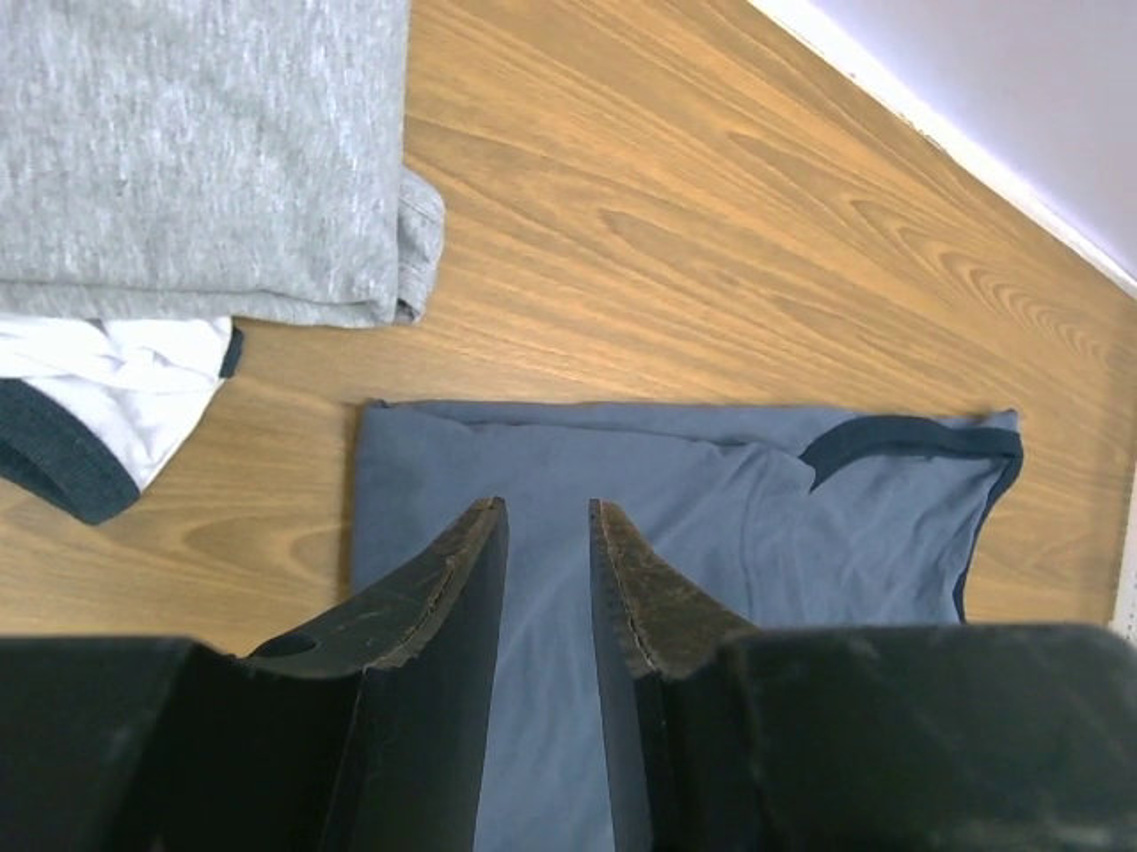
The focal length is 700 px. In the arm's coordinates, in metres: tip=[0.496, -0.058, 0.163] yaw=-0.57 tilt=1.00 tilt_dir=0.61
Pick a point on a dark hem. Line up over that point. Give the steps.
Dark hem: pixel (54, 457)
Where the gripper would land: (376, 481)
Offset right in the image ≈ -0.102 m
Offset up in the image ≈ 0.012 m
Image right, in the arm's axes = (cos(yaw), sin(yaw)) = (cos(-0.57), sin(-0.57)) = (0.842, -0.540)
Image up, in the arm's axes = (-sin(yaw), cos(yaw)) = (0.540, 0.842)
Move = offset right · image right + offset up · image up = -0.102 · (0.842, -0.540) + 0.012 · (0.540, 0.842) = (-0.079, 0.065) m
Goal = tip + move = (0.496, -0.058) + (-0.079, 0.065) = (0.417, 0.007) m
Length of the move = √((-0.079)² + 0.065²) = 0.102 m
Lined up before the move (within 0.02 m)? 0.102 ≥ 0.02, so no
